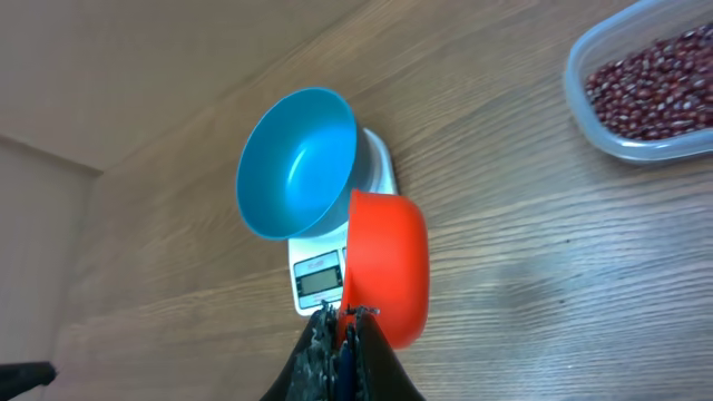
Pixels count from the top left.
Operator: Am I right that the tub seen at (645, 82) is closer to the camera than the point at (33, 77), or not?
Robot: Yes
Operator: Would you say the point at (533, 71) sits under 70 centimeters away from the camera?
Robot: Yes
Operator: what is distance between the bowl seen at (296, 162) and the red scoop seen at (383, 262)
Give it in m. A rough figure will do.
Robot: 0.36 meters
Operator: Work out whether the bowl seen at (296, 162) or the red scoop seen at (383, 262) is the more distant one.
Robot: The bowl
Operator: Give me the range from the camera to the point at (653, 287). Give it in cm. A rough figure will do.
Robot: 27 centimeters
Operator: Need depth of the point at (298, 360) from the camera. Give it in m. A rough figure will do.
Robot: 0.07 meters
